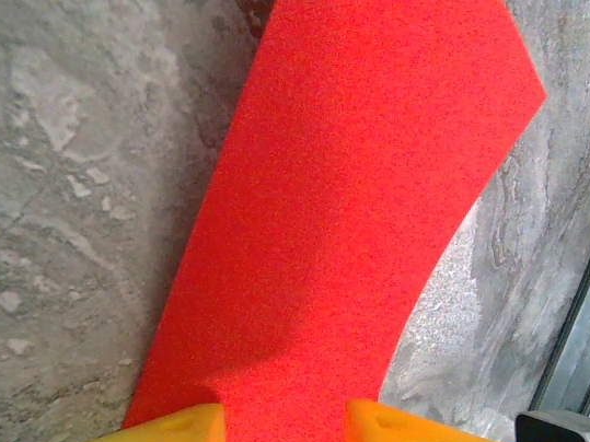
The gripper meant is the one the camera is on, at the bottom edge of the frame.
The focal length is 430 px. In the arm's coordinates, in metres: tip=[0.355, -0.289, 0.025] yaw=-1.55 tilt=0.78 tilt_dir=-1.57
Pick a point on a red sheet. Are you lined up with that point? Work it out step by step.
Red sheet: pixel (382, 109)
Where the gripper would land if lowered straight down: (253, 403)
Error right in the image ≈ 0.034 m
Error up in the image ≈ 0.061 m
Image right, in the arm's axes = (cos(yaw), sin(yaw)) = (cos(-1.55), sin(-1.55)) = (0.021, -1.000)
Image up, in the arm's axes = (-sin(yaw), cos(yaw)) = (1.000, 0.021)
Move = error right × image right + error up × image up = 0.034 × (0.021, -1.000) + 0.061 × (1.000, 0.021) = (0.062, -0.033) m
Target = tip + move = (0.355, -0.289) + (0.062, -0.033) = (0.417, -0.322) m
Length of the move = √(0.062² + (-0.033)²) = 0.070 m
Lined up (within 0.02 m)? 0.070 ≥ 0.02, so no
